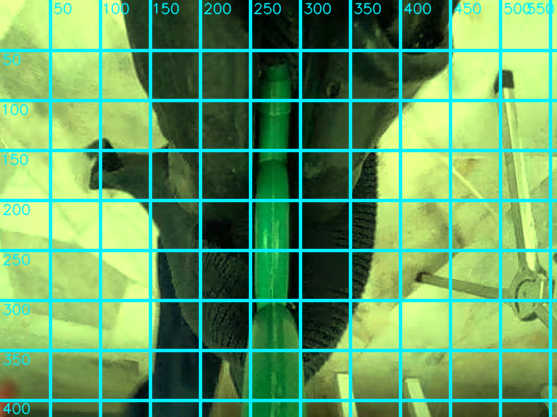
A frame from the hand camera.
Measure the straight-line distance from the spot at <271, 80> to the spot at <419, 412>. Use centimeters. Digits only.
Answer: 126.2
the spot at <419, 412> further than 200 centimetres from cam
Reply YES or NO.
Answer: NO
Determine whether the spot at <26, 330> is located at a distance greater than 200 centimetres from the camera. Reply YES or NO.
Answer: NO
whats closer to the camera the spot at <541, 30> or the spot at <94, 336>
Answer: spot at <541, 30>
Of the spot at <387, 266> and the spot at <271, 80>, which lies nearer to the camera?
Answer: spot at <271, 80>
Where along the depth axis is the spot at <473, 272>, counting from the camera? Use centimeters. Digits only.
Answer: 107.5
